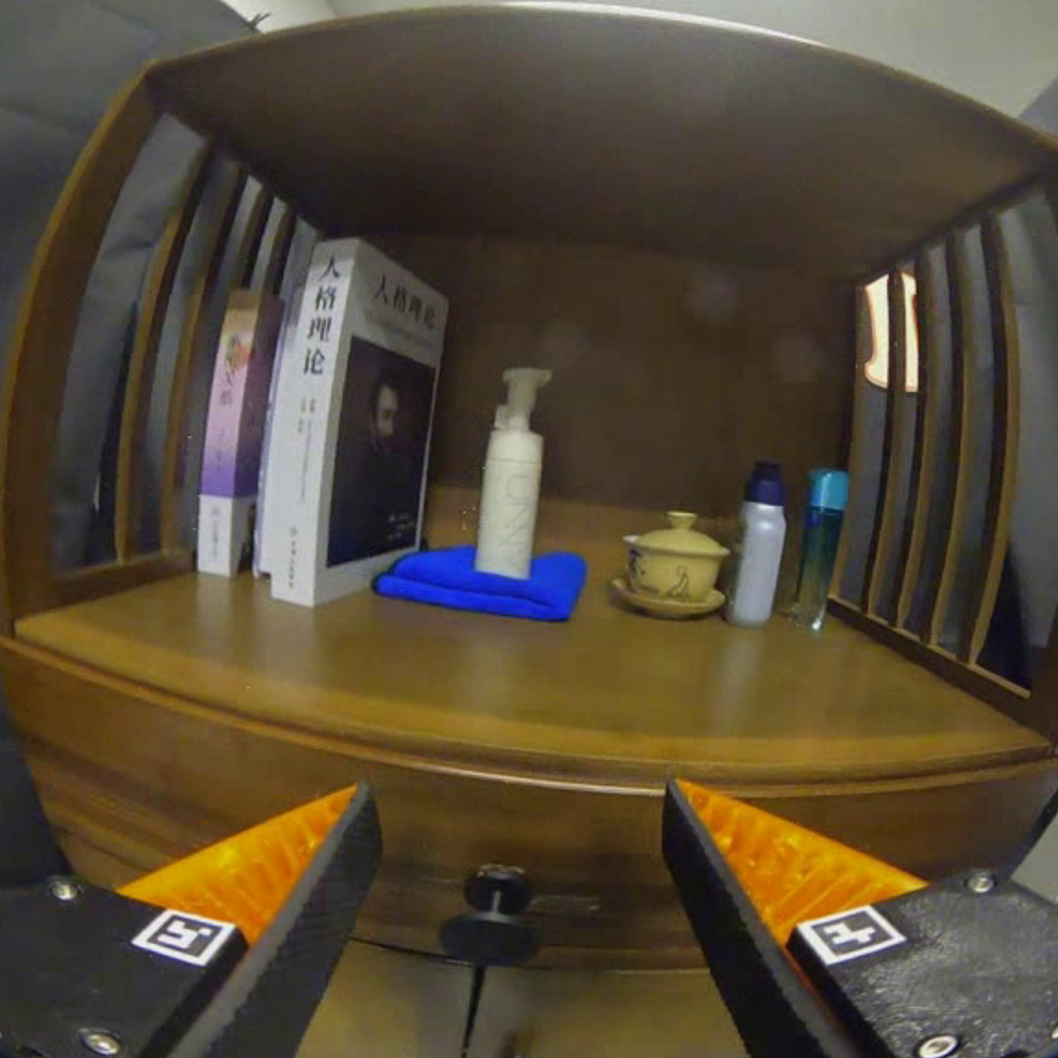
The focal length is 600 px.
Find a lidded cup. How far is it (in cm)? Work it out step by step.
Pixel: (676, 562)
Edge pixels: (625, 559), (722, 571)
Apparent size = sqrt((722 - 625)**2 + (571 - 559)**2) = 98 px
Physical size ~ 7.2 cm
Depth = focal length * physical size / apparent size = 600 * 7.2 / 98 = 44.1 cm
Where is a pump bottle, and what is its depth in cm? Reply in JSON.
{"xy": [512, 479], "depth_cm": 44.1}
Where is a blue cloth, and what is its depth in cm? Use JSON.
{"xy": [484, 586], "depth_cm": 40.8}
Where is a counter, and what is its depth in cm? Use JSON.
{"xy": [540, 690], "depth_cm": 27.2}
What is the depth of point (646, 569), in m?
0.43
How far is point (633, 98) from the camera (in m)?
0.25
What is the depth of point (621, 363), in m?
0.53
